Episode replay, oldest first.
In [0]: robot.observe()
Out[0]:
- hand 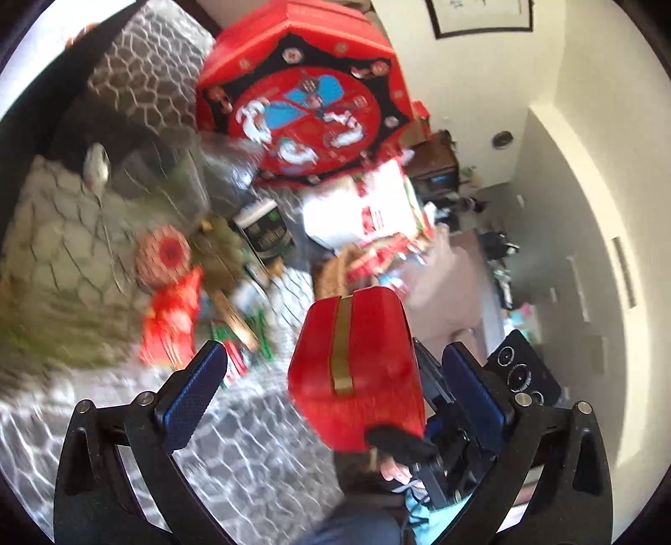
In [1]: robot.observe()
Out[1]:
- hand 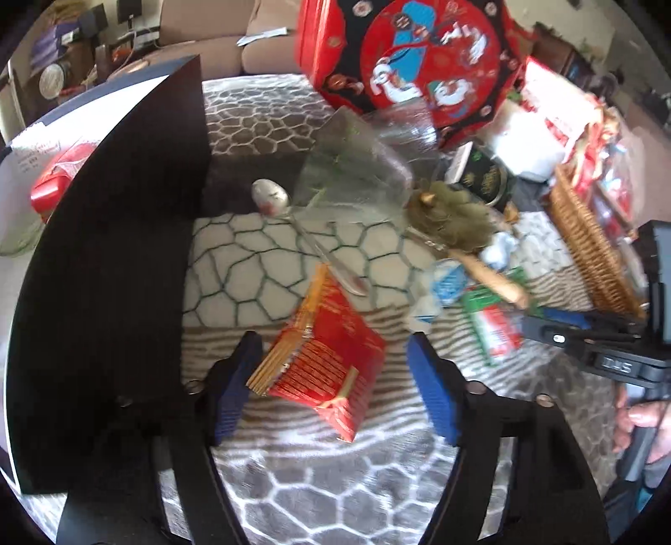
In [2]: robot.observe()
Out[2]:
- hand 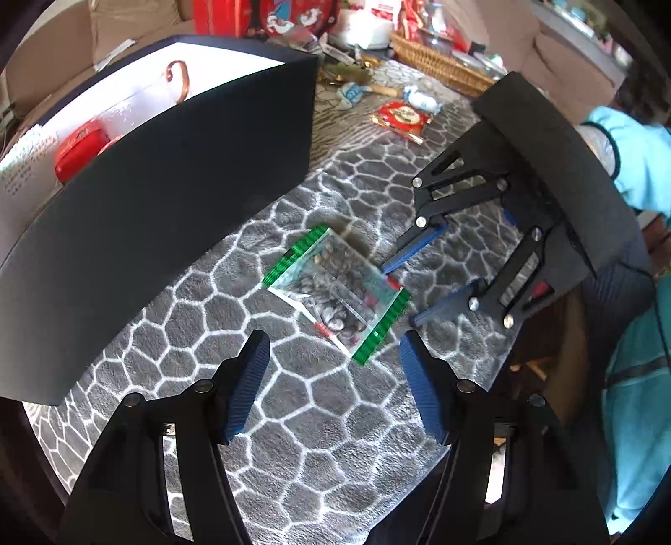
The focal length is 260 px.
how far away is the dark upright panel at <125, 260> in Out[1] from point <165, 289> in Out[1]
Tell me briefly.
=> Approximately 4.5 cm.
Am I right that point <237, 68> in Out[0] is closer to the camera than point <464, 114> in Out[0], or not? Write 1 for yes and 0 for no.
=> 1
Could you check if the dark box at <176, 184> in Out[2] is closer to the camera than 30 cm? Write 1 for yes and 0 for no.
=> 1
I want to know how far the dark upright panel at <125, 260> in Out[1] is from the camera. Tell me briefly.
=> It's 8.0 cm away.
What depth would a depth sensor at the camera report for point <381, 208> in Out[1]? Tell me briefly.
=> Roughly 18.8 cm.
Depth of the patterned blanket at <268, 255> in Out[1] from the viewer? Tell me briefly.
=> 18.2 cm or so.
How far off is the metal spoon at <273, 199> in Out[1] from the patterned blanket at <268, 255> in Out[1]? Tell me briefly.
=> Somewhere around 4.9 cm.
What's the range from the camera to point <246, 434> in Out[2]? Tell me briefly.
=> Approximately 13.3 cm.
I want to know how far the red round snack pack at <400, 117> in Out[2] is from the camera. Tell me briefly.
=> The camera is 26.9 cm from the red round snack pack at <400, 117> in Out[2].
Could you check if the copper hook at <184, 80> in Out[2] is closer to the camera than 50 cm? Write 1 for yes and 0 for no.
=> 1
